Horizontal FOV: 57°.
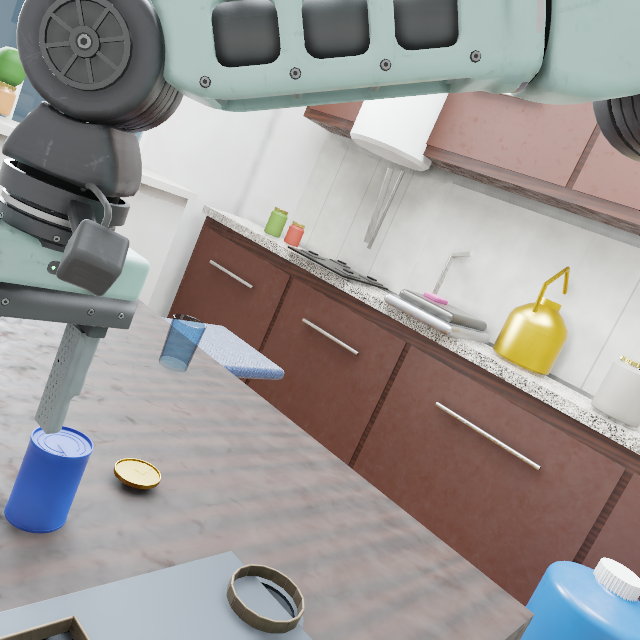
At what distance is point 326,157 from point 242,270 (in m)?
0.861

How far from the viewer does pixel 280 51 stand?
0.982ft

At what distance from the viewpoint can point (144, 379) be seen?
1.064 meters

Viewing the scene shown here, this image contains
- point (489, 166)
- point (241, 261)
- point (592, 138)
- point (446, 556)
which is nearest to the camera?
point (446, 556)

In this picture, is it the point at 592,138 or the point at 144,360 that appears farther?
the point at 592,138

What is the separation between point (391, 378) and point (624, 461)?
100.0 cm

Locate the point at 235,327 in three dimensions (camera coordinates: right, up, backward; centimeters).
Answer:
(-48.0, -4.3, -336.1)

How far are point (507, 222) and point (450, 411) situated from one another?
97.5 cm

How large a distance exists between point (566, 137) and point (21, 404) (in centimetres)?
232.9

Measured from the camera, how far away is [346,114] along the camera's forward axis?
316.9 cm

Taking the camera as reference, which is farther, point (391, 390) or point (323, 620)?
point (391, 390)

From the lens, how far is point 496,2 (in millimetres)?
295

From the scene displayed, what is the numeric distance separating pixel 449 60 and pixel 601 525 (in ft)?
7.289

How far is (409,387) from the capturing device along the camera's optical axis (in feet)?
8.656

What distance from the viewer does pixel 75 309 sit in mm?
351

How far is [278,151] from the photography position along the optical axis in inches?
150.42

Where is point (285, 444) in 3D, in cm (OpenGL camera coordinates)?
(-6.1, -22.2, -105.3)

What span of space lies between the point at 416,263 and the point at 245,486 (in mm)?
2380

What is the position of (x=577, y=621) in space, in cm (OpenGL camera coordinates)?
(73.8, -86.5, -169.7)

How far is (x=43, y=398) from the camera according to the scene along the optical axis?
0.396 metres

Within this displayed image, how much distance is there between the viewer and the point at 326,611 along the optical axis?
2.191 feet

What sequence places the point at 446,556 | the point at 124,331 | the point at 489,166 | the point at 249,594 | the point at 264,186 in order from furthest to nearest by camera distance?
the point at 264,186 > the point at 489,166 > the point at 124,331 > the point at 446,556 > the point at 249,594
